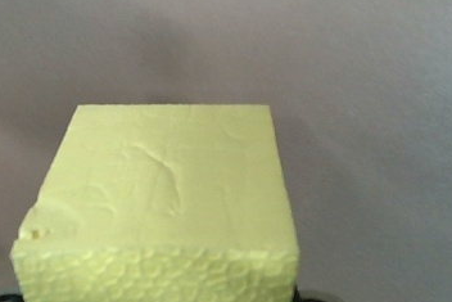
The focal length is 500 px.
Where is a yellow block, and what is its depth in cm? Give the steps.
Pixel: (154, 255)
Edges: (13, 249), (297, 249)
Apparent span = 297 - 13 = 284 px
True span ≈ 5.9 cm
Distance = focal length · true span / apparent span = 500 · 5.9 / 284 = 10.4 cm
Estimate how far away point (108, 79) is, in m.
0.225
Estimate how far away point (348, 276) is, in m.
0.241
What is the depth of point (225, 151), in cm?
12.9
